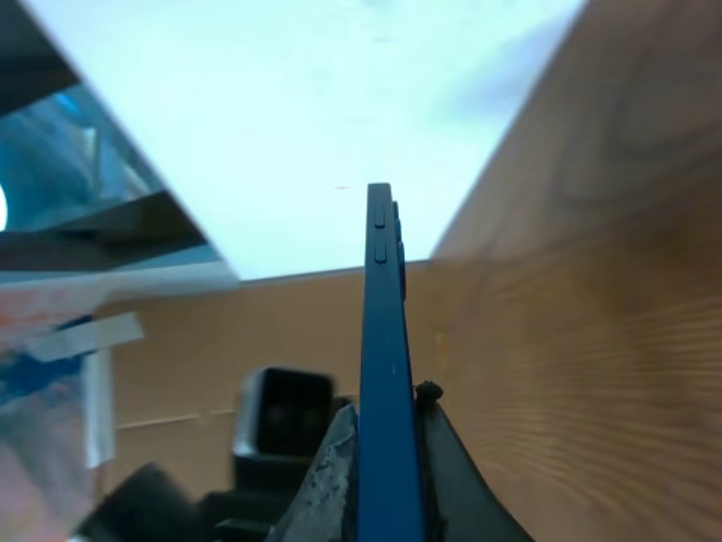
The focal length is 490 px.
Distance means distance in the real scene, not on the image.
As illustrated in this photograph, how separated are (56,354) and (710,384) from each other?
925 millimetres

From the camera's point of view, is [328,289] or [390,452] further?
[328,289]

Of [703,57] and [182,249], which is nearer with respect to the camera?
[703,57]

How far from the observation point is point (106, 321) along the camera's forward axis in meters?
0.861

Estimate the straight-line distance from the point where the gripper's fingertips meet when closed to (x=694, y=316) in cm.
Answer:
24.9

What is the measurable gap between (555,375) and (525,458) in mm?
147

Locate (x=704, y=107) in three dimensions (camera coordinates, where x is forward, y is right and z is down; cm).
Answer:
(24.0, 17.5, -8.3)

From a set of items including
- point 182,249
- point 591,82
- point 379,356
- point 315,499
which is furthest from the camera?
point 182,249

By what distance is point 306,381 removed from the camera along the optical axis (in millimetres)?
240

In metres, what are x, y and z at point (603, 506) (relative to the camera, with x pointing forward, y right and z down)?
(0.382, 0.194, 0.188)

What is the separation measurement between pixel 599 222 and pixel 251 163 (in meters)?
0.321

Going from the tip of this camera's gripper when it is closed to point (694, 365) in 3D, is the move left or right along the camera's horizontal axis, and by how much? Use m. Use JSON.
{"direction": "right", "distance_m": 0.185}

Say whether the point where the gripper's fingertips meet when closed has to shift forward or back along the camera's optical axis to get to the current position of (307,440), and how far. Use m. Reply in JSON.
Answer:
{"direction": "forward", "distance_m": 0.138}

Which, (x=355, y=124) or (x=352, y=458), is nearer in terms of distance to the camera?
(x=352, y=458)

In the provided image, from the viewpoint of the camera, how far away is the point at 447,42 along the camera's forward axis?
0.347 metres

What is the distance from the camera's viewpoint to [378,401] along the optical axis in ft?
0.270

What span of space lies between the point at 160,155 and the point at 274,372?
310 mm

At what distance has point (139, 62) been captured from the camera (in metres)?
0.339

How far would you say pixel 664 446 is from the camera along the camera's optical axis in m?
0.301

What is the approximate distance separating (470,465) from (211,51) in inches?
13.39

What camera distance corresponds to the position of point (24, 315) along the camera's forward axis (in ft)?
2.823

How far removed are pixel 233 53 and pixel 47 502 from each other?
804mm

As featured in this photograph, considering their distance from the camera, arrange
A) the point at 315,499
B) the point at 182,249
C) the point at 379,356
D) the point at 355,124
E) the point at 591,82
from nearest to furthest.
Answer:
the point at 315,499 < the point at 379,356 < the point at 591,82 < the point at 355,124 < the point at 182,249

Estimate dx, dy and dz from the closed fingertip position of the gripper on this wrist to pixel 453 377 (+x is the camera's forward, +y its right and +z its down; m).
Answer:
(0.723, 0.153, 0.144)

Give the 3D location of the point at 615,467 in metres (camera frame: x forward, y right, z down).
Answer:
(0.358, 0.191, 0.147)

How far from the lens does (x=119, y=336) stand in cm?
85.6

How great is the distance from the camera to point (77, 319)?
2.825ft
